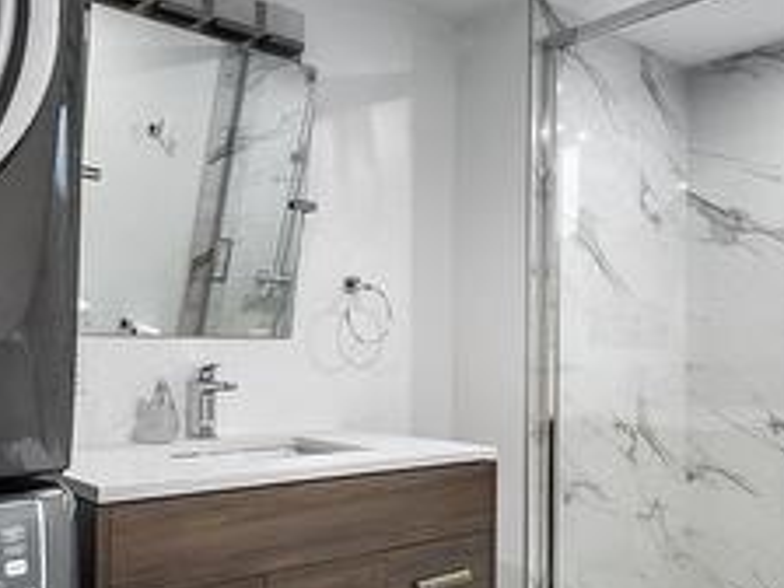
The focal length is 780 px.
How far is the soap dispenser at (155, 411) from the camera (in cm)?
183.7
